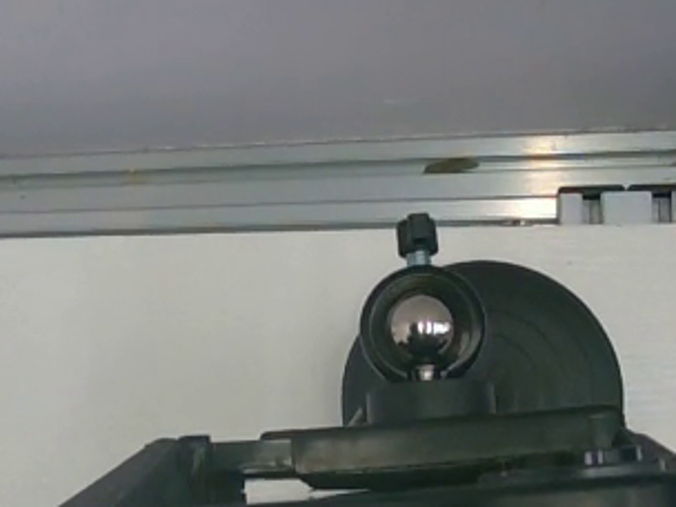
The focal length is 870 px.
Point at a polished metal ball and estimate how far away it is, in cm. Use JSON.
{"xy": [419, 321], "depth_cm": 18.2}
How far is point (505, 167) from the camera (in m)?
0.38
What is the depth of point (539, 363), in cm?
33.2
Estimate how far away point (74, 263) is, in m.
0.39
